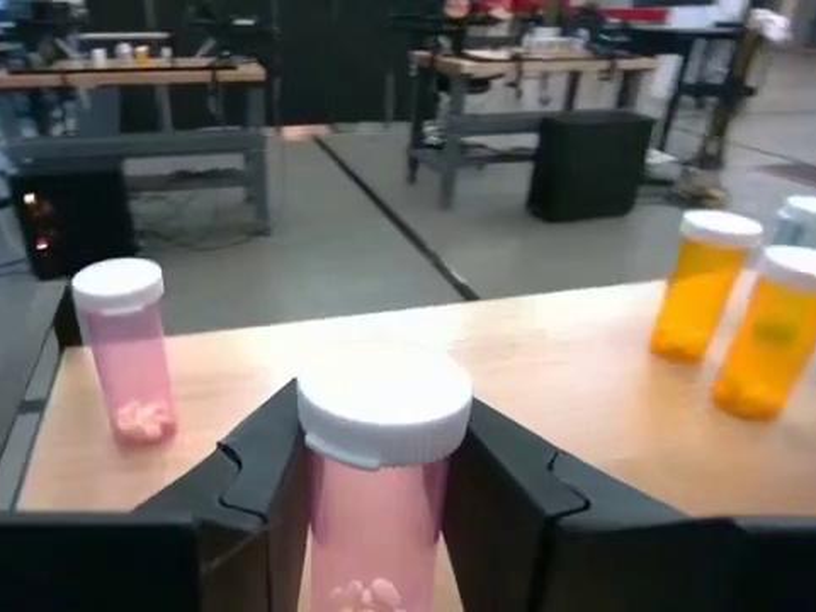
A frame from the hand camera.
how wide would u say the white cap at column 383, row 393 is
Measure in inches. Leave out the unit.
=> 1.0
